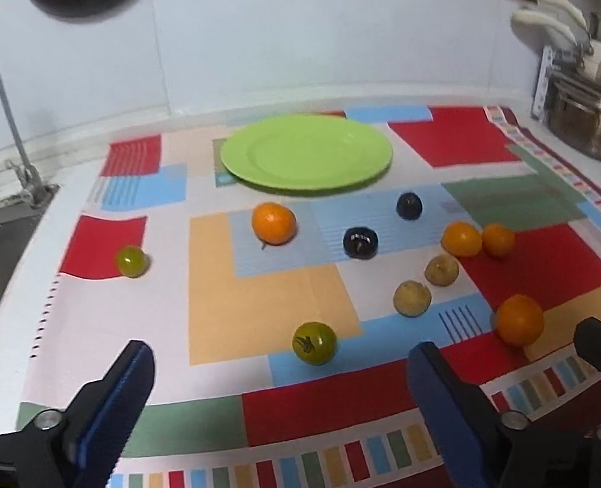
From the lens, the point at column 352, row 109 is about 56.3 cm away.
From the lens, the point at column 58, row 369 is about 21.9 cm away.
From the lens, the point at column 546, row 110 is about 60.2 cm away.
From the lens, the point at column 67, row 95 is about 45.2 cm away.
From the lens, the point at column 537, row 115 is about 62.0 cm away.
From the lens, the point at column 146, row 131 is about 51.1 cm away.
